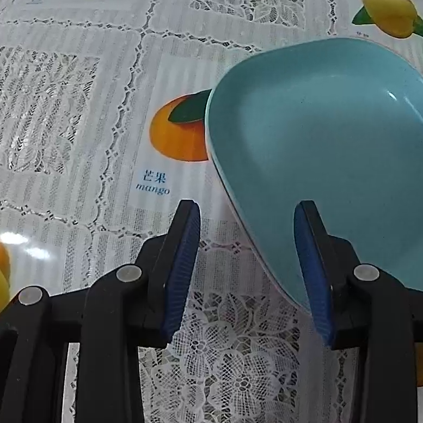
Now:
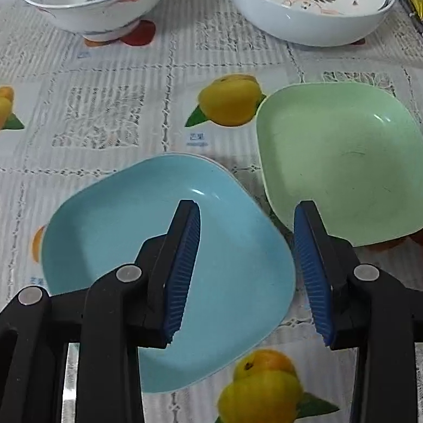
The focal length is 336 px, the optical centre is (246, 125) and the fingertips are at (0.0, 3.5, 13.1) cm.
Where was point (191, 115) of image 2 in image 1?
[357, 14]
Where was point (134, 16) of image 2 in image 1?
out of view
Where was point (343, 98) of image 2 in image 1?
out of view
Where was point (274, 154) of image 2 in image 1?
out of view
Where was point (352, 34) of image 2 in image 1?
out of view
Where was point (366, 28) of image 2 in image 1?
out of view
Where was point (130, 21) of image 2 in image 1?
out of view
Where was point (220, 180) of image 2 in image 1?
[414, 83]
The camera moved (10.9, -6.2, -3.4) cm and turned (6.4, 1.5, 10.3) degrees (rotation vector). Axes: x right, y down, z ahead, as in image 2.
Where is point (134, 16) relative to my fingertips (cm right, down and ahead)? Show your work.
Same point in image 1: out of view, so can't triangulate
Estimated depth ~ 30.5 cm
Right of the camera ~ -11.1 cm
Down from the camera ~ -10.8 cm
From the fingertips = (right, down, depth) - fingertips = (-11.1, -10.8, 30.5) - (0.0, 3.5, 13.1) = (-11.1, -14.3, 17.4) cm
Is that point where the fingertips would close? no
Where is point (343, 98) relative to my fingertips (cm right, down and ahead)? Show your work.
Same point in image 1: out of view, so can't triangulate
Estimated depth ~ 29.3 cm
Right of the camera ~ 8.8 cm
Down from the camera ~ -2.5 cm
From the fingertips = (right, down, depth) - fingertips = (8.8, -2.5, 29.3) - (0.0, 3.5, 13.1) = (8.8, -6.0, 16.2) cm
Is that point where the fingertips would close? no
